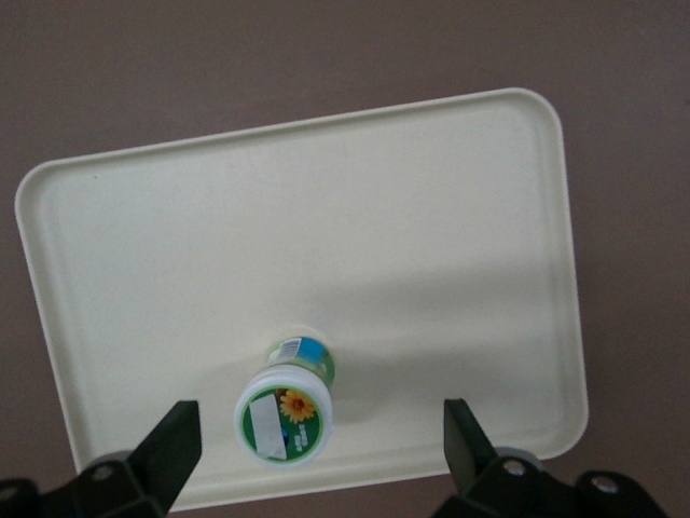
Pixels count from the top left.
Operator: Not the length, the width: how wide is the beige tray seen at column 323, row 216? Answer n/a if you can't see it.
Robot: Around 272 millimeters
